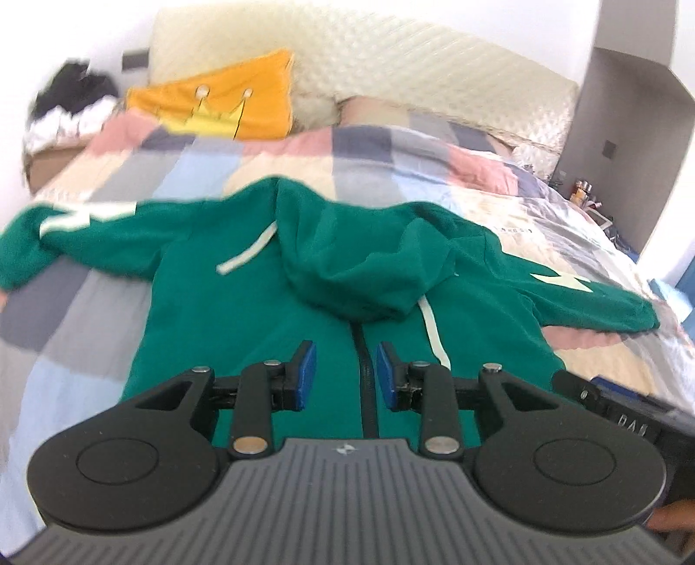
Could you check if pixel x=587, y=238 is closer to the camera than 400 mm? No
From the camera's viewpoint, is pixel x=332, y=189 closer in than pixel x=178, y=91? Yes
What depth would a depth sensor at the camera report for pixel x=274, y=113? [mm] 924 mm
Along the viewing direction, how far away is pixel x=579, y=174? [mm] 1255 mm
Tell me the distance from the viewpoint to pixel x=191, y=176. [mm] 644 mm
